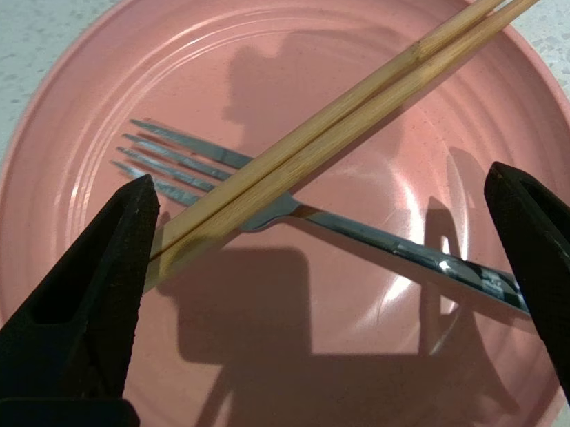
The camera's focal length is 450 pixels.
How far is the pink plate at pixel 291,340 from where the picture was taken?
0.158 m

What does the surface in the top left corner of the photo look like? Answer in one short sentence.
It is pale with a speckled look.

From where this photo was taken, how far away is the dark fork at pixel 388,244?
0.142 m

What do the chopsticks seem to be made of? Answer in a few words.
Wood or bamboo

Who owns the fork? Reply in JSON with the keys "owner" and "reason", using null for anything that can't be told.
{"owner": null, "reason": "The photo doesn't show who owns the fork."}

